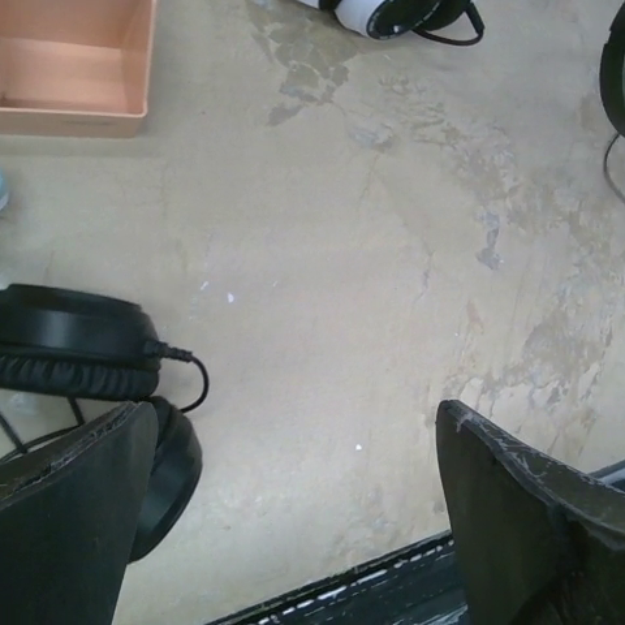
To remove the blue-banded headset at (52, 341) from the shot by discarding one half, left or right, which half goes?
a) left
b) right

a

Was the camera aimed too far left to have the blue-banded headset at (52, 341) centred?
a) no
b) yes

a

